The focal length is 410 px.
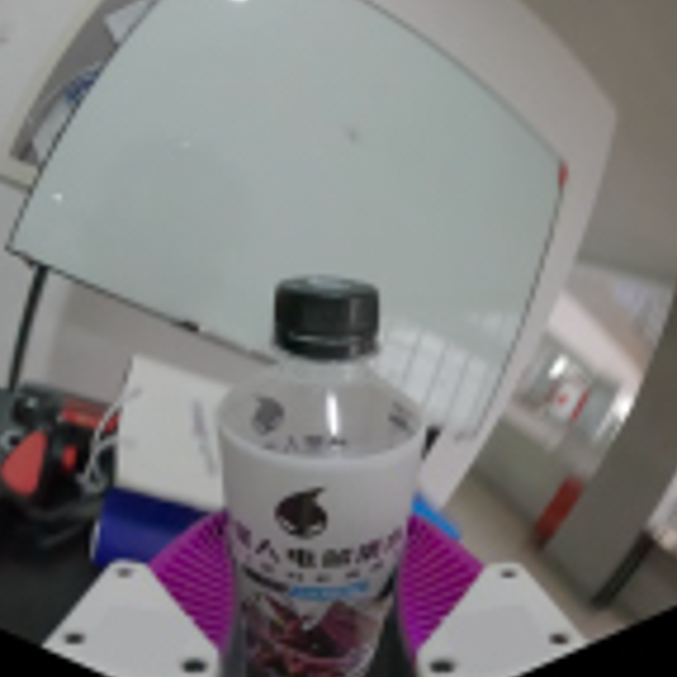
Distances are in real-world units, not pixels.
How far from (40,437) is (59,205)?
20.16 inches

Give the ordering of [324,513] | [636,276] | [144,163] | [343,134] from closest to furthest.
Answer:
1. [324,513]
2. [144,163]
3. [343,134]
4. [636,276]

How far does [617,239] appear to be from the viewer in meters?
3.457

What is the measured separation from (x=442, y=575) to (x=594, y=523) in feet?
12.222

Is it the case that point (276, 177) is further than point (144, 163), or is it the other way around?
point (276, 177)

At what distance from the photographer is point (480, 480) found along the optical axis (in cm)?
439.2

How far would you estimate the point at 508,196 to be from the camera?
1.022 meters

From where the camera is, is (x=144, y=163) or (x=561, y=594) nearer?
(x=144, y=163)

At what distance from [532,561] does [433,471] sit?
1.981 m

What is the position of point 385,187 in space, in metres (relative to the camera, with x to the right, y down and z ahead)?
(0.107, -0.333, 0.867)

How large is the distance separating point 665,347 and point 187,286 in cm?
373.9

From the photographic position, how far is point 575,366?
4.014m

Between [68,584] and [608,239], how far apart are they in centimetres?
471.1

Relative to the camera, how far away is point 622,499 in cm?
262.3

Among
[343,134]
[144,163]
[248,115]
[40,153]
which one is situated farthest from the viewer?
[40,153]

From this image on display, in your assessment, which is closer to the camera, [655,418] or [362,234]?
[362,234]

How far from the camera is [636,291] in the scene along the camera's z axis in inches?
138.85

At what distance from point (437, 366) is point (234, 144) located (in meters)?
0.689

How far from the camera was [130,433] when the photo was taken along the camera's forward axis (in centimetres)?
36.5

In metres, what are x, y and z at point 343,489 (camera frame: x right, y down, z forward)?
(0.001, 0.035, 0.092)

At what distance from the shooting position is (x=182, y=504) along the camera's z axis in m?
0.288

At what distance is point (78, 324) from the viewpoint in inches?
41.03

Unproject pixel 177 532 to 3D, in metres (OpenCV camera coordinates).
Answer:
(-0.136, 0.167, 0.308)
